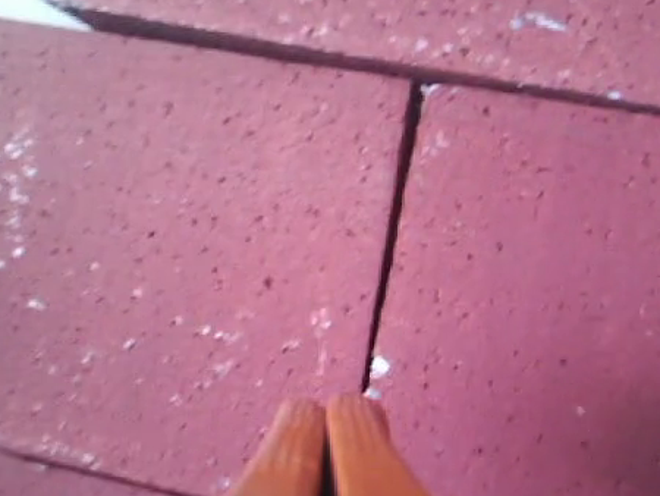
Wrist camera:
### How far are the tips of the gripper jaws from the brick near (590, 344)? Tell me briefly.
Measured at the fingertips, my distance to the brick near (590, 344) is 8.4 centimeters.

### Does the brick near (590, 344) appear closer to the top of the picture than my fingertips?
Yes.

